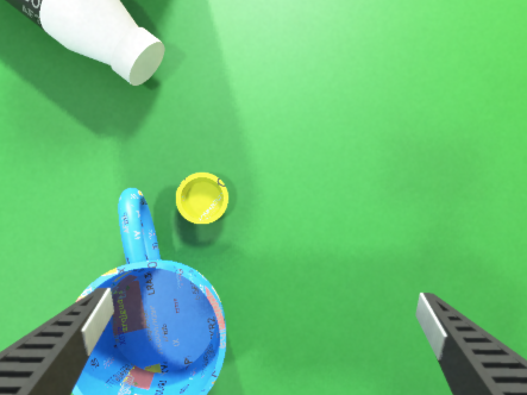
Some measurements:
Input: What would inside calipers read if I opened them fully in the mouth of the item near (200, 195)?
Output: approx. 25 mm
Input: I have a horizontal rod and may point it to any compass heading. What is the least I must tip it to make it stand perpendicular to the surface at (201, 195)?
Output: approx. 90 degrees
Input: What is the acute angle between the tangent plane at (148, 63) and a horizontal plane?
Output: approx. 90 degrees
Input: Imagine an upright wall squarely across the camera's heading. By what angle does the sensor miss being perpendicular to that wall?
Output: approx. 8 degrees
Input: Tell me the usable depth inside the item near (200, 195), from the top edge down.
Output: approx. 10 mm
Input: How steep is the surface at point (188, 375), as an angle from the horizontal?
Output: approx. 83 degrees
